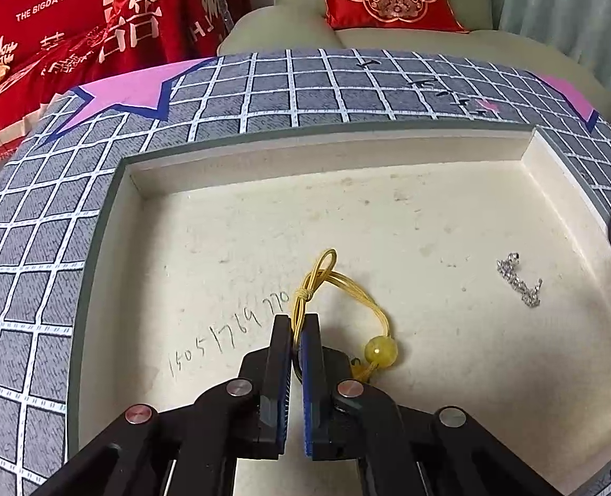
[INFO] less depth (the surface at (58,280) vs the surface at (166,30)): surface at (58,280)
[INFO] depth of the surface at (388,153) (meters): 0.193
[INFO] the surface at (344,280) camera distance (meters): 0.148
